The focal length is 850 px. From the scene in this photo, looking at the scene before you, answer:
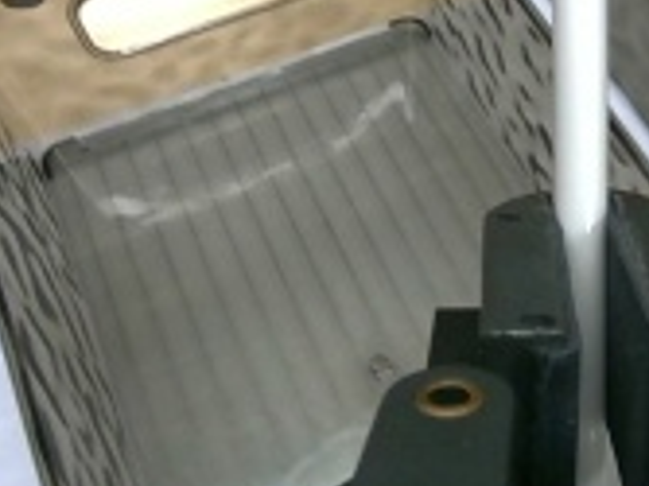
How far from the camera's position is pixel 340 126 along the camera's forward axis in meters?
0.311

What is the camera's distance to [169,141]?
31.7 cm

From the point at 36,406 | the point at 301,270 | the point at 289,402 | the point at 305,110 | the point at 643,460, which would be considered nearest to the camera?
the point at 643,460

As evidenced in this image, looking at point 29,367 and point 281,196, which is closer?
point 29,367

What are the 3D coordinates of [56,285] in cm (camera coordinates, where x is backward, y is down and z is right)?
(-26.8, 1.2, -7.5)

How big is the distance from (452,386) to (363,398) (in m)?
0.192

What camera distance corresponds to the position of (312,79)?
1.059 ft

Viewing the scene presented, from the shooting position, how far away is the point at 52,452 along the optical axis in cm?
19.2

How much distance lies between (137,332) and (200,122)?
81mm

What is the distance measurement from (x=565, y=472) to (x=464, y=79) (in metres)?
0.253

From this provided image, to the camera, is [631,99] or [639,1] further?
[631,99]

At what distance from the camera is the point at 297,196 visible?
11.76 inches

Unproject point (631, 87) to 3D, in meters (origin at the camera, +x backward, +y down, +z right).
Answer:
(-0.295, -0.057, 0.112)

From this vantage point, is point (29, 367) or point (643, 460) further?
point (29, 367)

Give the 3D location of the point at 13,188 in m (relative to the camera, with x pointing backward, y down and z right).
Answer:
(-0.269, -0.016, -0.088)

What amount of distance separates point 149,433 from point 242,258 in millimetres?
61

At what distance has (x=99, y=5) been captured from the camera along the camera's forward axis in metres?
0.282

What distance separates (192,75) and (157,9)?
1.40 inches

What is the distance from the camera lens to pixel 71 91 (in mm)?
307

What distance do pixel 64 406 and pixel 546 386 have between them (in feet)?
0.542

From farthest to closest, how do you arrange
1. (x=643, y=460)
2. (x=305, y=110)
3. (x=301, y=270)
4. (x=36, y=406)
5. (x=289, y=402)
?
1. (x=305, y=110)
2. (x=301, y=270)
3. (x=289, y=402)
4. (x=36, y=406)
5. (x=643, y=460)

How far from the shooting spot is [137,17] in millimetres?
288

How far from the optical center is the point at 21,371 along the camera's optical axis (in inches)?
7.83
